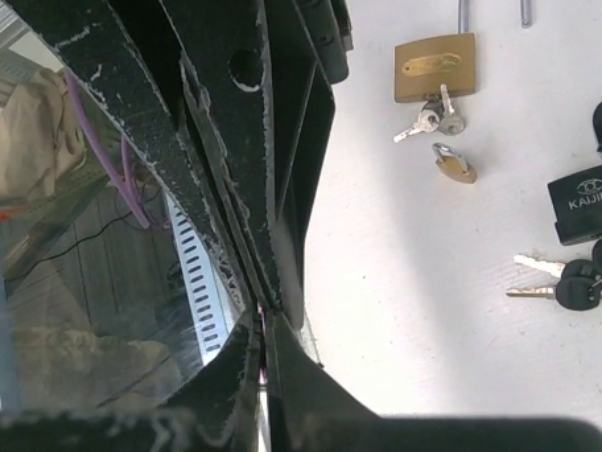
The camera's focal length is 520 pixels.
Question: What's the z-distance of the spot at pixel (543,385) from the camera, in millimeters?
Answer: 393 millimeters

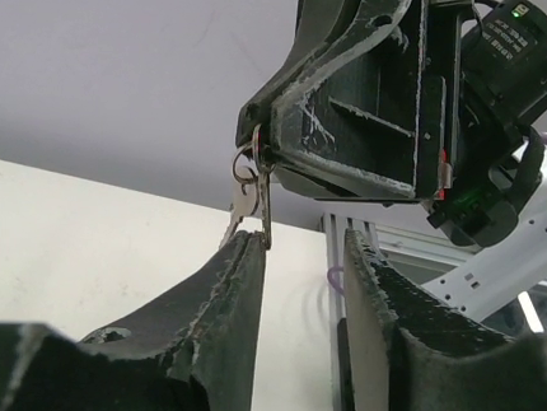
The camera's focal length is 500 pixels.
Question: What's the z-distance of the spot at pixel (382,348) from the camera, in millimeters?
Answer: 76 millimeters

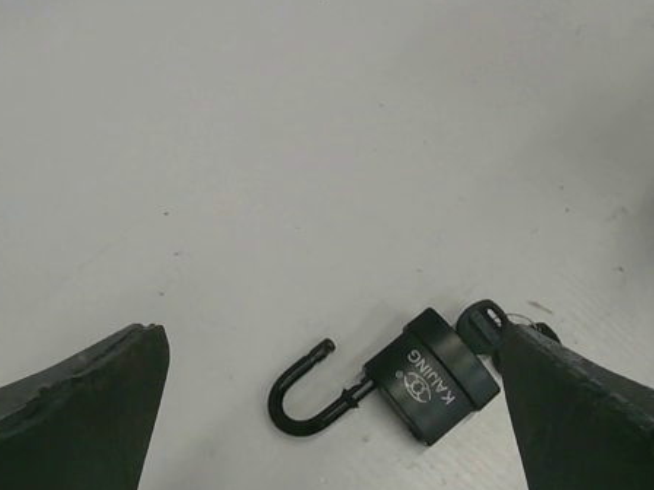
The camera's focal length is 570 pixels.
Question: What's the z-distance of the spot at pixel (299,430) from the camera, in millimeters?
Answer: 291 millimeters

